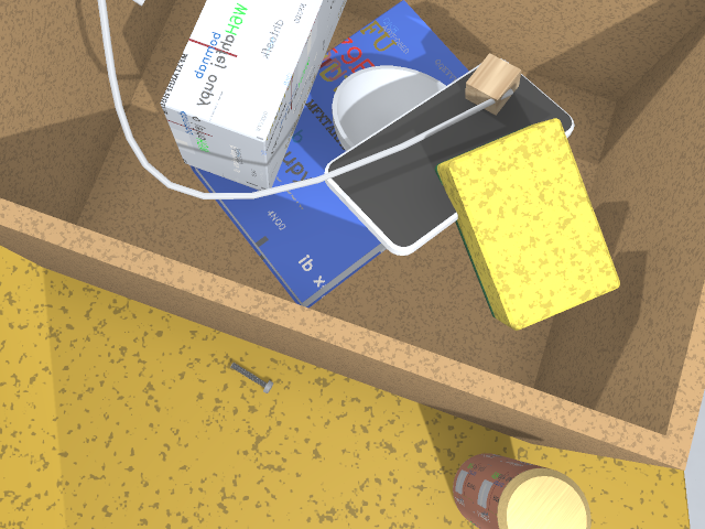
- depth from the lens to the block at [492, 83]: 420 mm
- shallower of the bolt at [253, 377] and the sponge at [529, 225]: The sponge
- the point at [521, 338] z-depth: 547 mm
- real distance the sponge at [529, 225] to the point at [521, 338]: 190 mm
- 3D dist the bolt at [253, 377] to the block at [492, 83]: 270 mm
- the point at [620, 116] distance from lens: 565 mm
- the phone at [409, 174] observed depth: 409 mm
